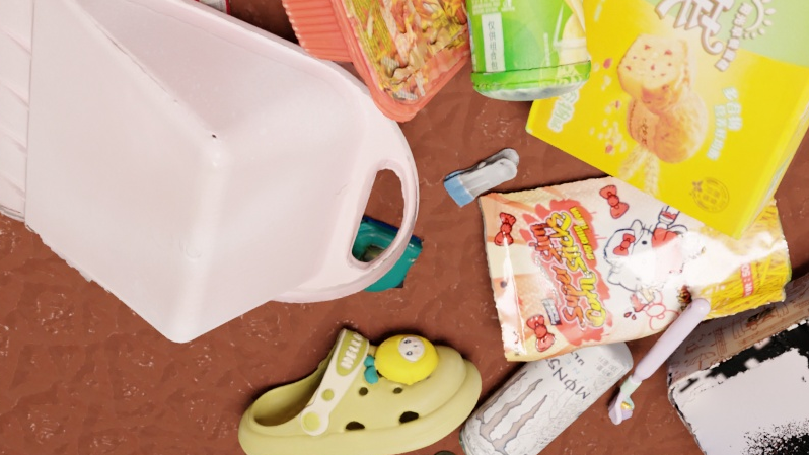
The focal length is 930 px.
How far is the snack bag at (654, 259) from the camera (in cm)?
67.4
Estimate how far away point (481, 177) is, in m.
0.658
